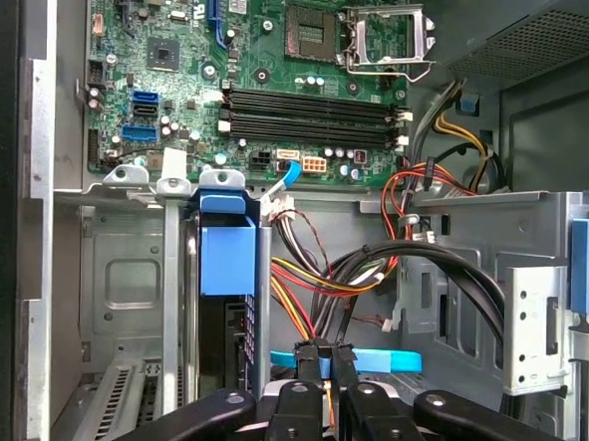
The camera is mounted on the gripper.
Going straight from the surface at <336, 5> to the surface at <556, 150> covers 214 millimeters.
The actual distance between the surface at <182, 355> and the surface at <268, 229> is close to 61 millimeters.
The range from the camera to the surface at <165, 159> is 232 millimeters.
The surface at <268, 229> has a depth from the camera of 168 millimeters.
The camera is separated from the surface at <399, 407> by 105 millimeters.
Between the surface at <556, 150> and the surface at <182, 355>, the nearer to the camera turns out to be the surface at <182, 355>.
